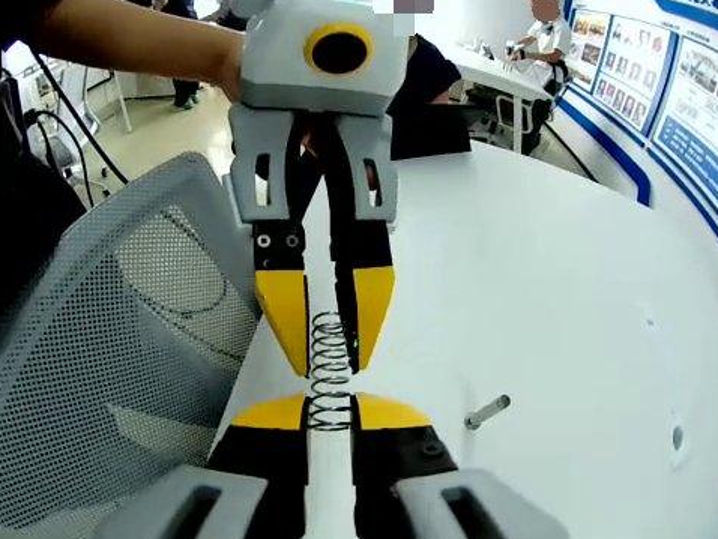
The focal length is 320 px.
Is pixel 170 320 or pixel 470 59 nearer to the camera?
pixel 170 320

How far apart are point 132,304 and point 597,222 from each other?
0.775 metres

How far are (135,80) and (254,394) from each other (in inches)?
166.90

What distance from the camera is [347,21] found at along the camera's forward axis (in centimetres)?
9.3

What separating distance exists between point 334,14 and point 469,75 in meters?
2.077

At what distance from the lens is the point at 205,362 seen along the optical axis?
275 mm

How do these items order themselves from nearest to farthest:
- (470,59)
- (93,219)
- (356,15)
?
(356,15)
(93,219)
(470,59)

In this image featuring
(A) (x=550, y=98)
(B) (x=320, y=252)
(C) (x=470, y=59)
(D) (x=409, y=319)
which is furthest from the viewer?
(C) (x=470, y=59)

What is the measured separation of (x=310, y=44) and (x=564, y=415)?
37.9 cm

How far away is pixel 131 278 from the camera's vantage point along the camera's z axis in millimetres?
204

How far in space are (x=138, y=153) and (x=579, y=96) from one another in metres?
4.551

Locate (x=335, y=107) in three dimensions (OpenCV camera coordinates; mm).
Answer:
(-10, -80, 142)

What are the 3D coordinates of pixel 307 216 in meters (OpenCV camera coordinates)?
(-0.068, -0.070, 0.413)

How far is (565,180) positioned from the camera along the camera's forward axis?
0.638 m

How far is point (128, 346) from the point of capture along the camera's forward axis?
0.201 metres

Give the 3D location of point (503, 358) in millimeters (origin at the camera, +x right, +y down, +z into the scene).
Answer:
(156, 96, 306)

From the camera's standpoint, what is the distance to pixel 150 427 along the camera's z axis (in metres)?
0.211

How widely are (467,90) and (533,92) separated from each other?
782mm

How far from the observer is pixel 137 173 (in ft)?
5.594

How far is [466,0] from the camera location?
2.791m

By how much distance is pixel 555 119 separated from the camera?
3.253 meters

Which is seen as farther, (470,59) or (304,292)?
(470,59)

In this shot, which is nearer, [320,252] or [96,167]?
[320,252]
